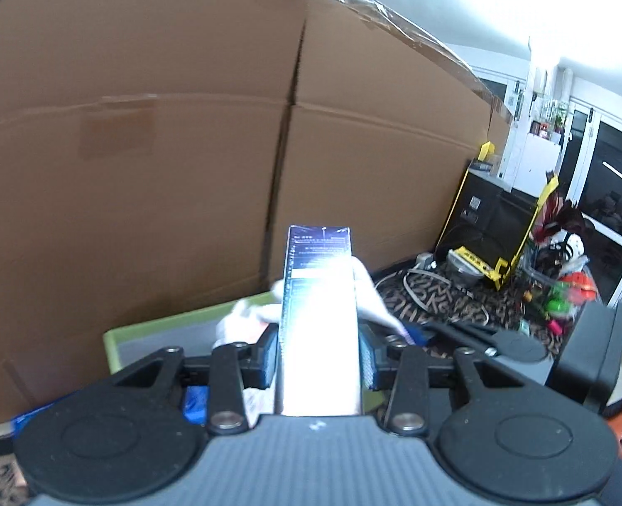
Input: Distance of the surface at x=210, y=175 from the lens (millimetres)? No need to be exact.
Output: approx. 281 millimeters
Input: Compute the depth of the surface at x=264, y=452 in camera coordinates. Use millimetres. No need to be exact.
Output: approx. 53 millimeters
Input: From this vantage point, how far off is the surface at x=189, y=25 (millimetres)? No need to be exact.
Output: approx. 190 millimeters
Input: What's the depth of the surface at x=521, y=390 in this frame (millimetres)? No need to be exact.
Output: approx. 60 millimeters
